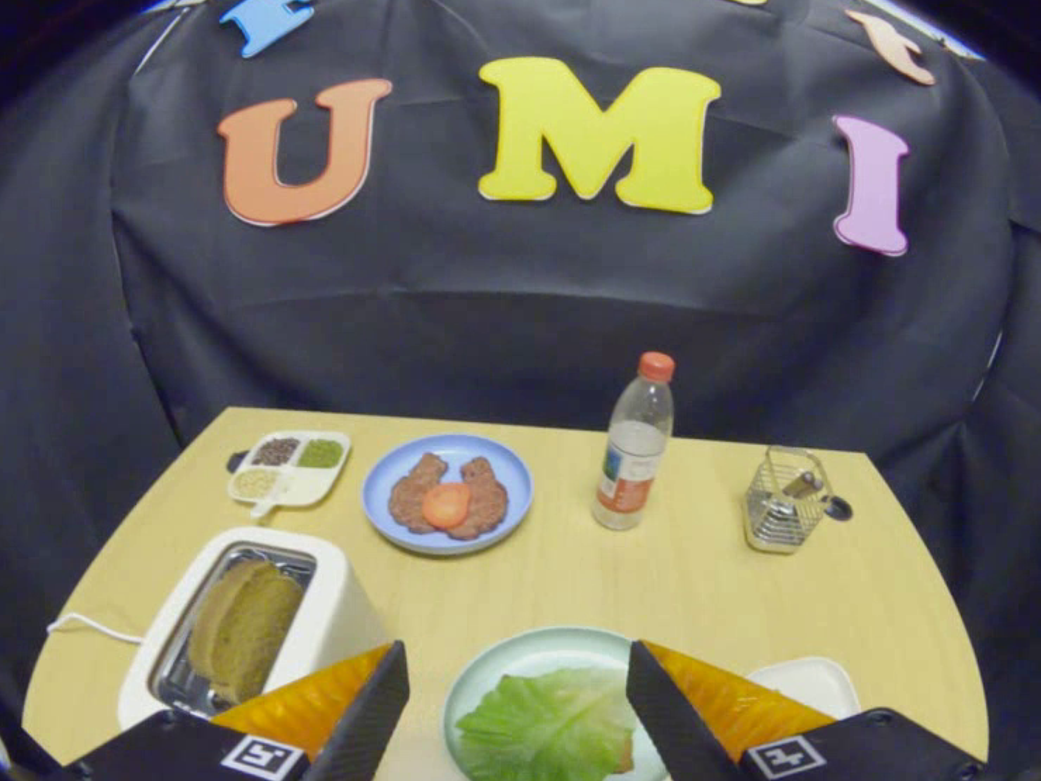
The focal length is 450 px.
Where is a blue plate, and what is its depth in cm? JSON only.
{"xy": [459, 448], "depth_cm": 60.8}
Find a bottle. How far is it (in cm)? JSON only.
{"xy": [640, 429], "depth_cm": 43.2}
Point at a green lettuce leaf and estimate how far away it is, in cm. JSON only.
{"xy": [546, 729], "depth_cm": 28.8}
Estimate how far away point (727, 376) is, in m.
0.74
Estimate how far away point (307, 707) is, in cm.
8.9
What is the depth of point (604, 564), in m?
0.48
